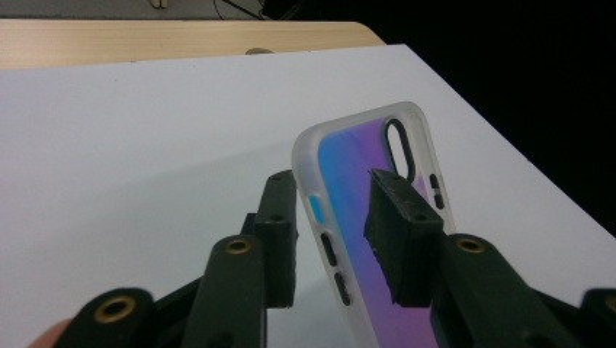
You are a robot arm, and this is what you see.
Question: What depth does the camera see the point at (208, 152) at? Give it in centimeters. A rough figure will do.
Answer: 25

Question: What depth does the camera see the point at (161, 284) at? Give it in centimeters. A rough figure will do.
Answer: 18

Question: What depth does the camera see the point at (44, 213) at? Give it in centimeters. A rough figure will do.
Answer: 18

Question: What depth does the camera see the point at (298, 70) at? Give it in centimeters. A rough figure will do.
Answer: 37

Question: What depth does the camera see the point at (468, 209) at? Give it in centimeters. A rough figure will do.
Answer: 33

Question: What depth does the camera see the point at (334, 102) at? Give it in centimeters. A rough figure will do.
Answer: 36

